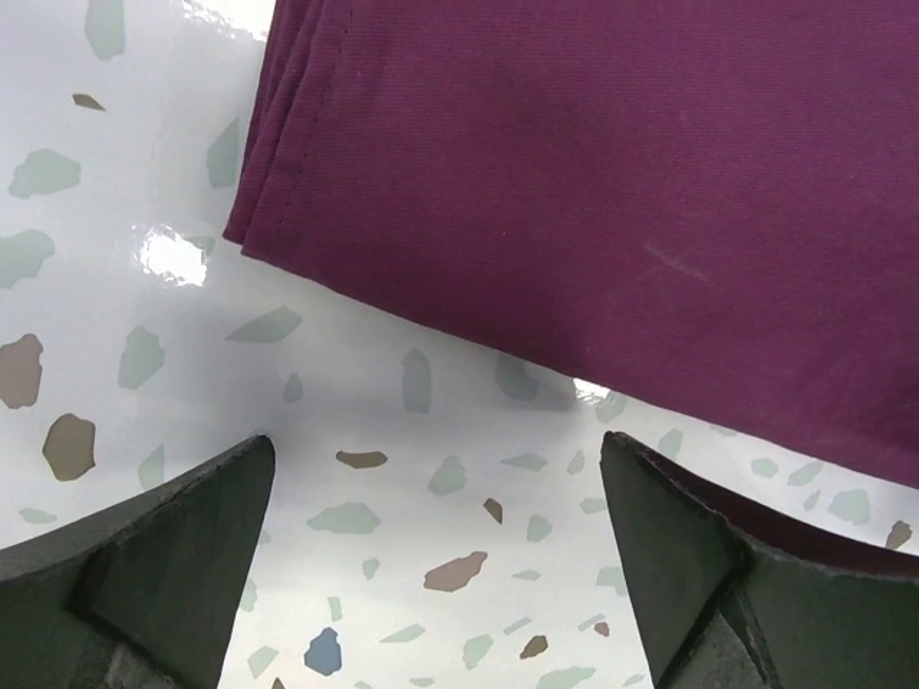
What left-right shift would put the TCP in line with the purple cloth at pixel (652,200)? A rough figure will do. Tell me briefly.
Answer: Looks like 5 cm to the right.
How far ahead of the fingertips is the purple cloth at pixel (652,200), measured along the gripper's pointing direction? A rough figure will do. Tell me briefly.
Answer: About 4 cm along the axis.
